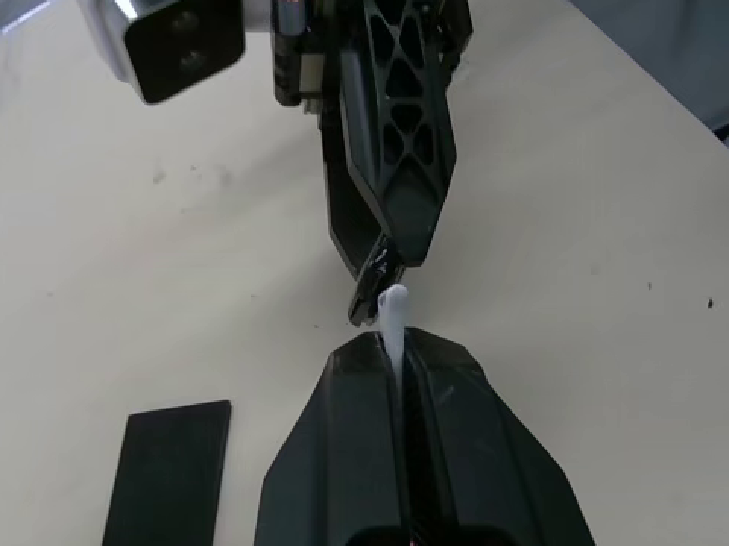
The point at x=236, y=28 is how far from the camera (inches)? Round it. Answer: 7
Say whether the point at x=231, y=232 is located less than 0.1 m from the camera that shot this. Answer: no
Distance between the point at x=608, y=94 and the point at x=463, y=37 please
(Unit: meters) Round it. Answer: 0.11
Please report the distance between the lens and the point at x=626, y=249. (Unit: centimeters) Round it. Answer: 23
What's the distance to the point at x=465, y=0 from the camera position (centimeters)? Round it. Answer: 19
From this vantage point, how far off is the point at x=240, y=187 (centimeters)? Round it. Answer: 34
